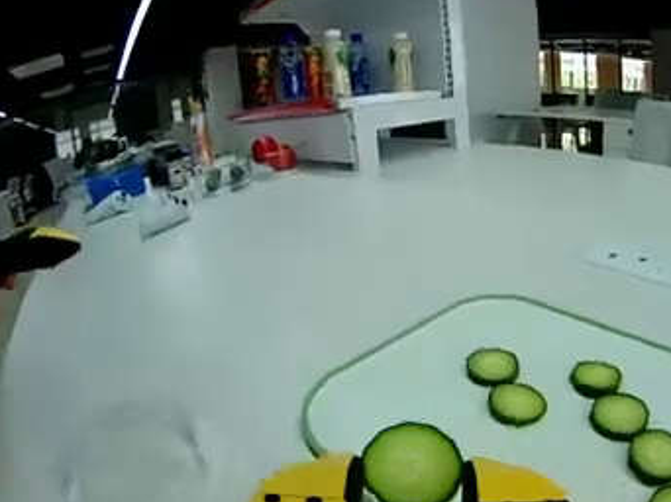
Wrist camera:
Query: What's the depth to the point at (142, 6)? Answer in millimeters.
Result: 4159mm.
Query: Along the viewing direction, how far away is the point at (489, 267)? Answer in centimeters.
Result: 37.5cm.
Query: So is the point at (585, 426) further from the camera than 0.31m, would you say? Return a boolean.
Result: False
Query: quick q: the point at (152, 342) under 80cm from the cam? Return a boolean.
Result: True
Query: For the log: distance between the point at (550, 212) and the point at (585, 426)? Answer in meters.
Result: 0.390m.
